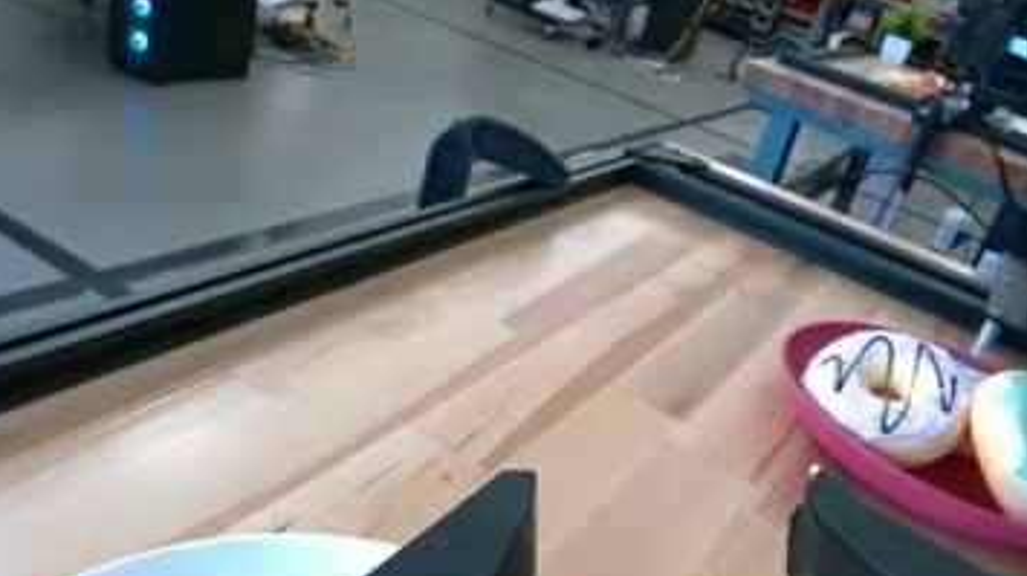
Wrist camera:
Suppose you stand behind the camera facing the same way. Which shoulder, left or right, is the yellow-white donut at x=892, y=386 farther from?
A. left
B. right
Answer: A.
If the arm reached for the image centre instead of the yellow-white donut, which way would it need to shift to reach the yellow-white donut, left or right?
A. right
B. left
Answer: A.
